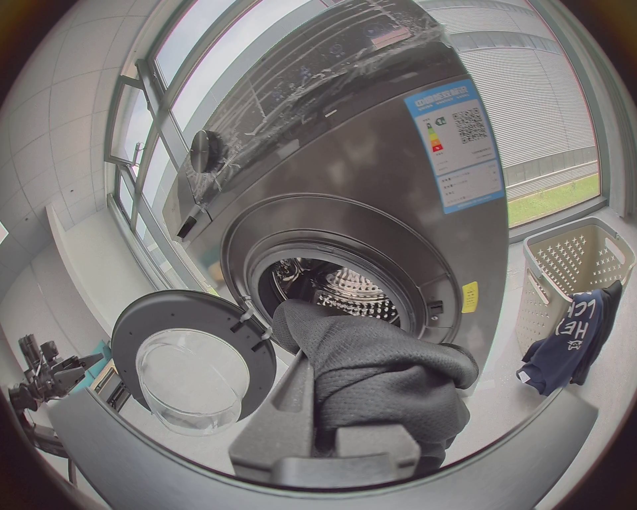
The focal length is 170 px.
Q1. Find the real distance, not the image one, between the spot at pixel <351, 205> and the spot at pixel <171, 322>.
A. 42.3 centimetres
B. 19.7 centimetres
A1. A.

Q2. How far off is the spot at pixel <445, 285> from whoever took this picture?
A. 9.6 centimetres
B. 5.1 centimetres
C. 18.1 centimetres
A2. C.

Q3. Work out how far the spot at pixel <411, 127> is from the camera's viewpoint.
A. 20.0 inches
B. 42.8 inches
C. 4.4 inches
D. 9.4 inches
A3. C.

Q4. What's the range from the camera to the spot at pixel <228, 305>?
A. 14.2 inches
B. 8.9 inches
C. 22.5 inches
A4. A.

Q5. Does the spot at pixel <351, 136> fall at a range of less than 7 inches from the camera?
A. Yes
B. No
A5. A.

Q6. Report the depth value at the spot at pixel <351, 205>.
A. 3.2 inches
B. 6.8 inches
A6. B.

